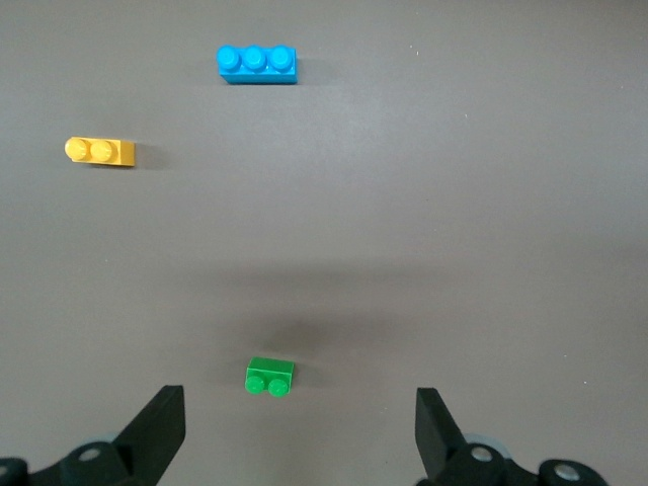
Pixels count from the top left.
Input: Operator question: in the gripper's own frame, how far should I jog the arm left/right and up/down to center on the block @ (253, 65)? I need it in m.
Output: Left by 0.078 meters; up by 0.252 meters
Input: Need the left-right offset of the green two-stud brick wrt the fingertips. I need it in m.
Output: Left by 0.067 meters
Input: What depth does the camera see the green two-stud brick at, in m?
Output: 0.537 meters
